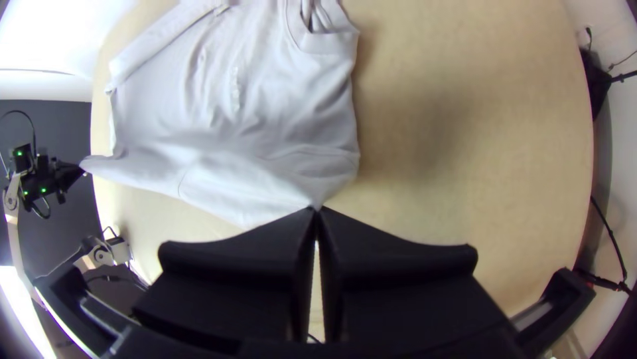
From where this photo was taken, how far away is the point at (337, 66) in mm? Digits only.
207
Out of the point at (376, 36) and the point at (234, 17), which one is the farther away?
point at (234, 17)
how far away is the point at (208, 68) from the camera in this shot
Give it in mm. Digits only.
272
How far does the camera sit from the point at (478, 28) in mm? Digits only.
168
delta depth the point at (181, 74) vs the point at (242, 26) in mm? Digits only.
41
